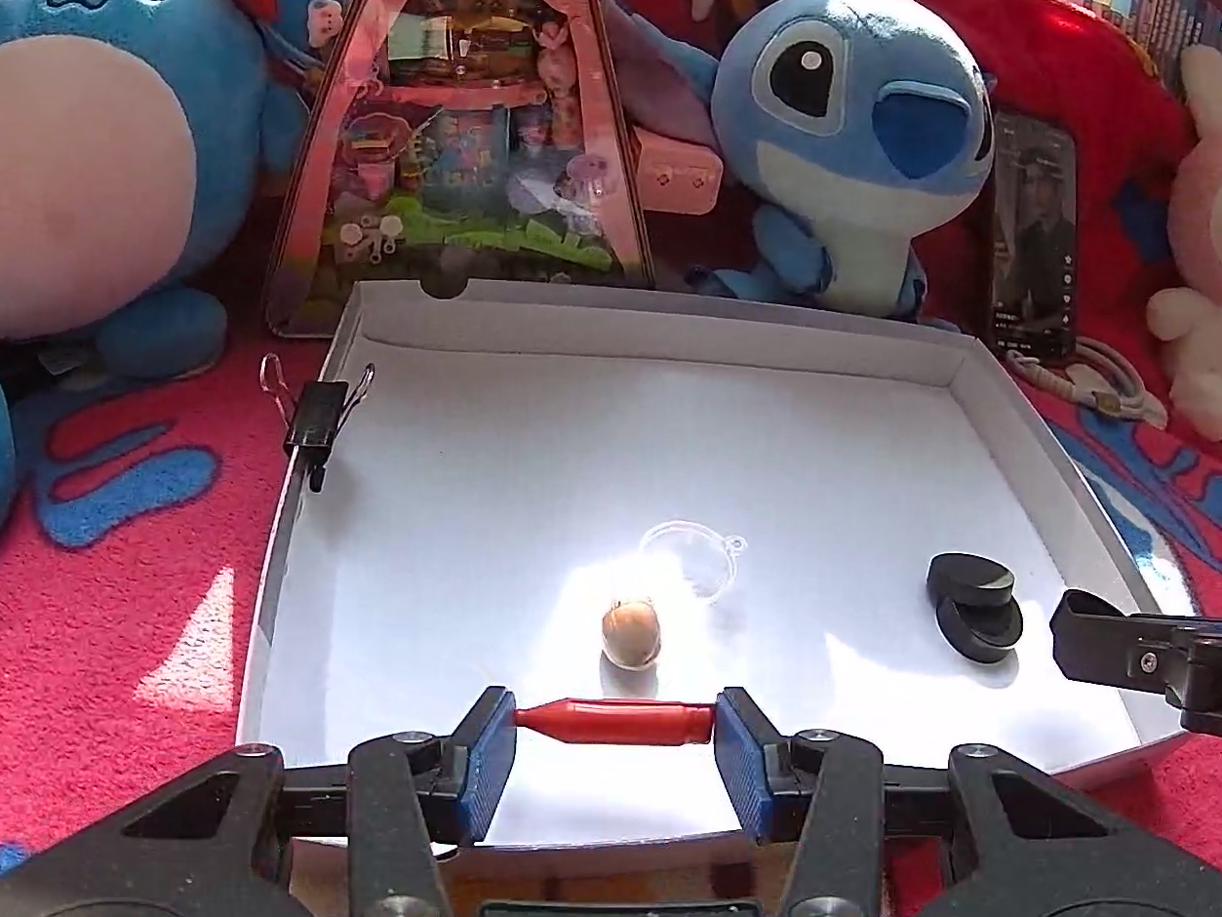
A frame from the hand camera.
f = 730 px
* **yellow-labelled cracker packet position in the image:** Not in this picture
* **the brown nut span across (m):** 0.017
